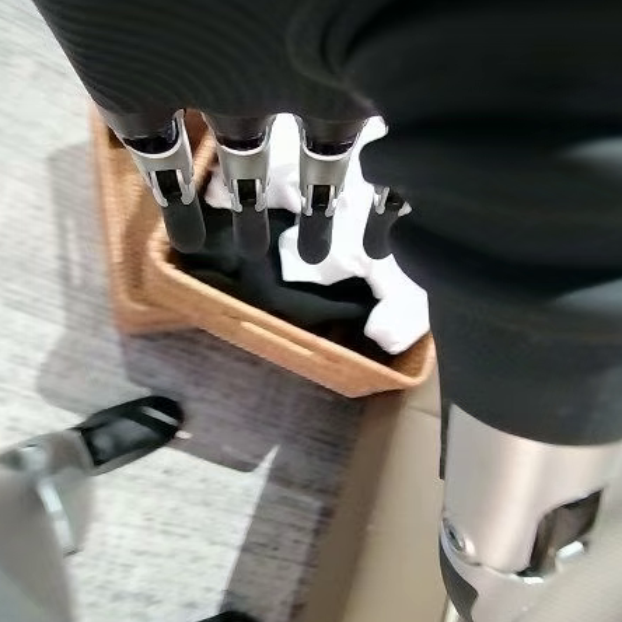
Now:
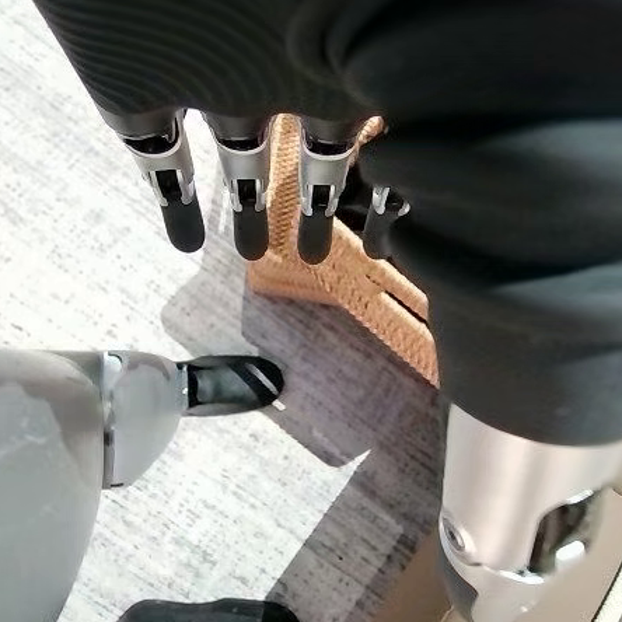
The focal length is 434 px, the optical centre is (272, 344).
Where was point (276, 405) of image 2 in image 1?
[181, 435]
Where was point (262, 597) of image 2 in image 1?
[215, 612]
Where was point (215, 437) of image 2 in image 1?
[128, 486]
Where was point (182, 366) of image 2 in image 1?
[77, 432]
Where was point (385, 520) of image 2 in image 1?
[305, 500]
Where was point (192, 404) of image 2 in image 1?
[96, 465]
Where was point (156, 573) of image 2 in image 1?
out of view
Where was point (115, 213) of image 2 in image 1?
out of view
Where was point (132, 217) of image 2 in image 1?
out of view
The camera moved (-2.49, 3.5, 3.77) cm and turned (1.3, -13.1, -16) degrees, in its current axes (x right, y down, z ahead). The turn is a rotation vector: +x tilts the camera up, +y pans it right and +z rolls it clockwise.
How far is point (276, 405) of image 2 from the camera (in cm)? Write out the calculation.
In image 1: (181, 435)
Lens distortion: small
With the camera's turn undone = (181, 435) rotated by (-1.3, 13.1, 16) degrees = (258, 428)
Parallax in y = 428 − 405 = 23 px
Pixels from centre = 428 − 344 = 84 px
Depth = (focal length × move down − pixels from centre × move ahead) / parallax = (434 × 3.5 − 84 × 3.77) / 23 = (1519 − 316.68) / 23 = 1202.32 / 23 = 52.3 cm
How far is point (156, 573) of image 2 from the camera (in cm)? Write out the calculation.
In image 1: out of view, so can't triangulate
Depth by eye ≈ 49.2 cm
